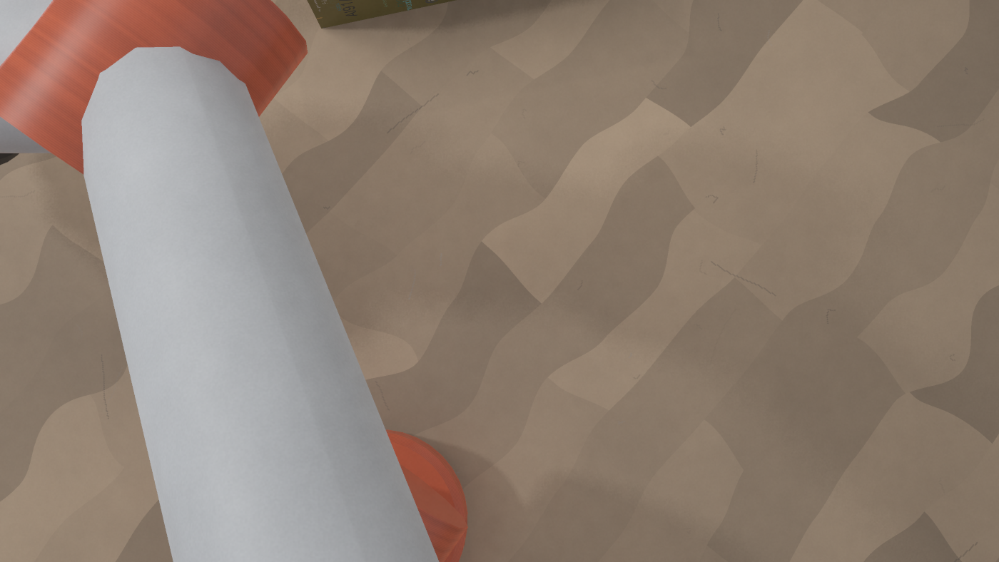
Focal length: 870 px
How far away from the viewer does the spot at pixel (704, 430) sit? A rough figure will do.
The depth is 48 cm.
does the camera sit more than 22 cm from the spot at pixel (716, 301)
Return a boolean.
True
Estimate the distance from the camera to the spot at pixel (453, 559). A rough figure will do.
44 cm.
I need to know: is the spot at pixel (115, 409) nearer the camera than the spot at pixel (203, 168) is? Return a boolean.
False
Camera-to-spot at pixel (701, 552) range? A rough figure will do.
Roughly 48 cm from the viewpoint.
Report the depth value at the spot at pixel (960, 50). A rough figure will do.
51 cm from the camera.
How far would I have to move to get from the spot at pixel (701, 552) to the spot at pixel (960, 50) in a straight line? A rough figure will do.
About 33 cm apart.
